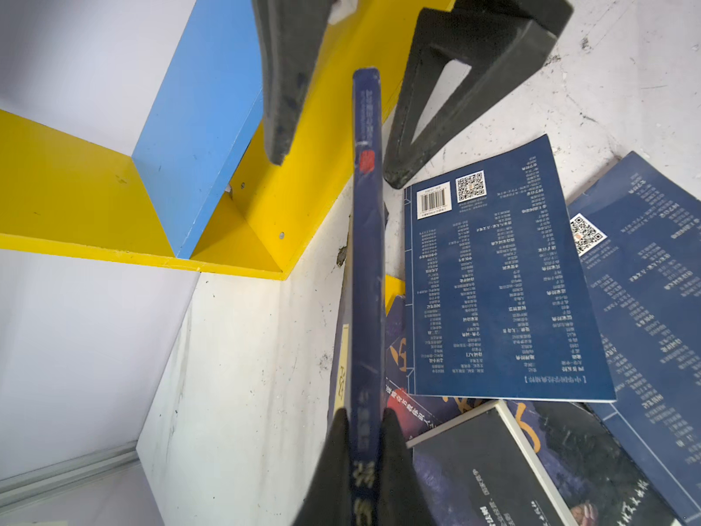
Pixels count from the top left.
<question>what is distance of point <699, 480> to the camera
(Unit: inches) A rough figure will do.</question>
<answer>Estimated at 6 inches.</answer>
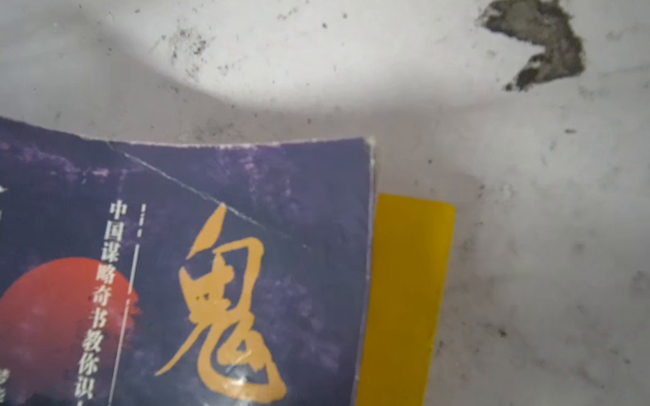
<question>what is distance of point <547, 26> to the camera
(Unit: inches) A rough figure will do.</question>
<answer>Estimated at 5 inches.</answer>
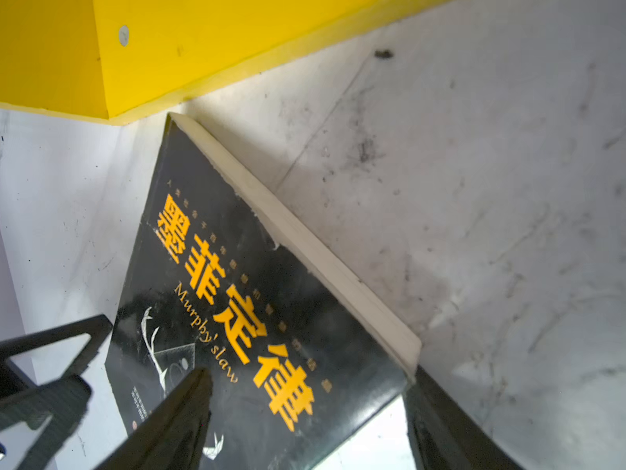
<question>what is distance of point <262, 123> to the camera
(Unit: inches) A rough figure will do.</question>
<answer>Estimated at 5 inches.</answer>
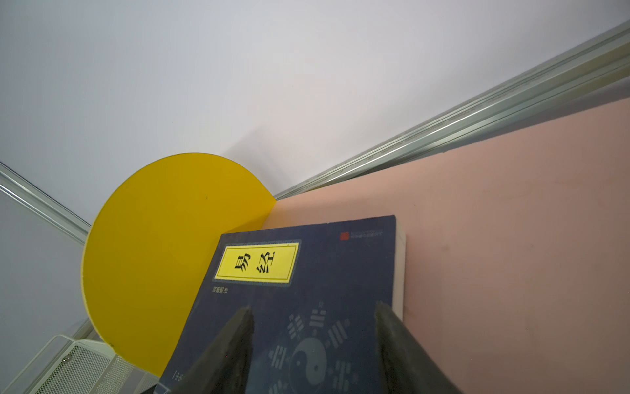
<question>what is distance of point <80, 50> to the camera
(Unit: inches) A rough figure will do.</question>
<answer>Estimated at 11 inches.</answer>
